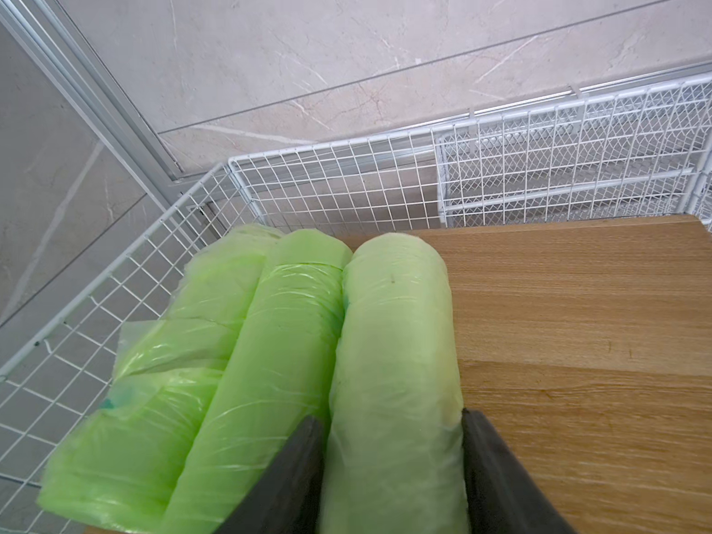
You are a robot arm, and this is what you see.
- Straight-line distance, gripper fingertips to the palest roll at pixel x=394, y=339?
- From the fingertips, the distance to the palest roll comes to 2.7 centimetres.
